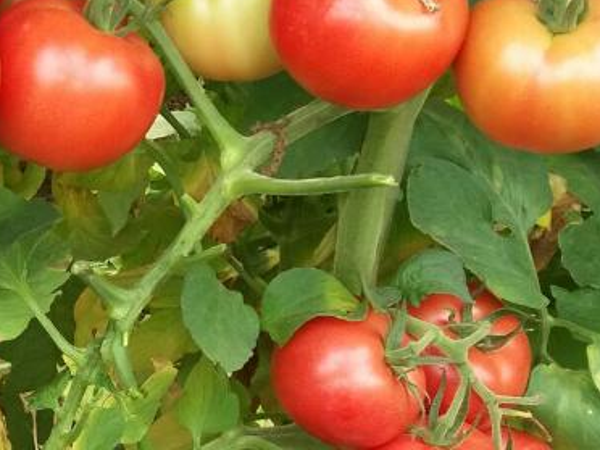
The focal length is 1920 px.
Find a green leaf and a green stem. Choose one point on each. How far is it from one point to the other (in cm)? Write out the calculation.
Green leaf: pixel (478, 200), depth ≈ 82.3 cm
Green stem: pixel (373, 202), depth ≈ 82.9 cm
Offset across the image ≈ 4.4 cm
Depth offset = 82.9 − 82.3 = 0.6 cm
Distance = √(offset across the image² + depth offset²) = √(4.4² + 0.6²) = 4.4 cm
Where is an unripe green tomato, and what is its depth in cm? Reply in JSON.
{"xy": [225, 5], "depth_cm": 77.2}
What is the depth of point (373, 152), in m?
0.823
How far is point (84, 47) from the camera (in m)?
0.734
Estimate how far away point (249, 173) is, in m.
0.761
